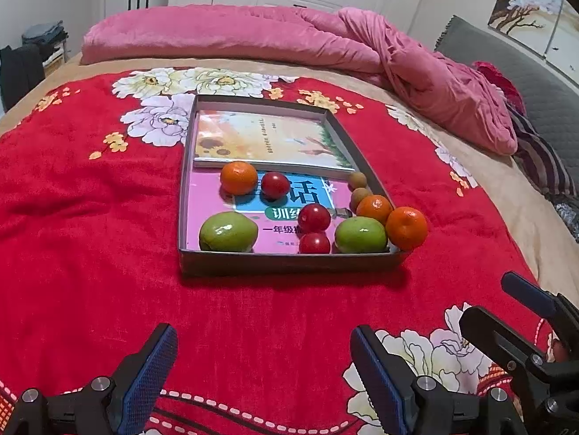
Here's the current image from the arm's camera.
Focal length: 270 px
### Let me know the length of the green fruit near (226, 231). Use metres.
about 0.047 m

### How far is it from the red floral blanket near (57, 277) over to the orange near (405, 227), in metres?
about 0.316 m

